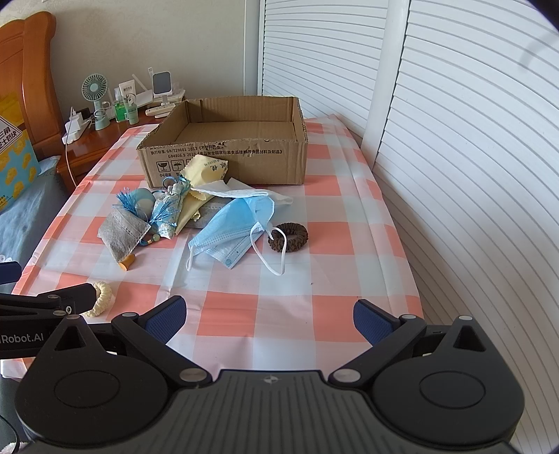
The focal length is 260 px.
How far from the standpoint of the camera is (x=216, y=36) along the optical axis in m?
0.834

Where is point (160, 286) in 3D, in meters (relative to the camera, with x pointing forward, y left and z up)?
(0.275, 0.125, -0.053)

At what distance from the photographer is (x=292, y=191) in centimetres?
39.2

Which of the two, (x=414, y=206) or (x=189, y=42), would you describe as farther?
(x=189, y=42)

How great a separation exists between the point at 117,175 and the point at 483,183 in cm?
62.4

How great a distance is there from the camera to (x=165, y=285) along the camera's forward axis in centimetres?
27.7

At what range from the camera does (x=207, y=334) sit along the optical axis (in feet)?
0.779

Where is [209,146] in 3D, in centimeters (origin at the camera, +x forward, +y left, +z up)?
(34.3, 8.6, 13.1)

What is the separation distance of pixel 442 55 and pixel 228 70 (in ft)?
3.169

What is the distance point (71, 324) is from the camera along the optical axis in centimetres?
6.8

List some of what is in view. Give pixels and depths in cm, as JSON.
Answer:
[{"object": "brown cardboard box", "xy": [227, 154], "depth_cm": 35.3}]

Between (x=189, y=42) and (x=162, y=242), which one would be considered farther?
(x=189, y=42)

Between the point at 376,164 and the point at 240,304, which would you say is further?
the point at 376,164

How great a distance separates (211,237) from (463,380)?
0.283 meters

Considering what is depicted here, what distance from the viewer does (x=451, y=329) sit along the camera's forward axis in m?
0.069

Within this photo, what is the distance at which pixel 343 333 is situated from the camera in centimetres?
23.8

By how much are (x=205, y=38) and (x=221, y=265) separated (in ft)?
3.409

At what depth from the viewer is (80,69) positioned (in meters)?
0.673
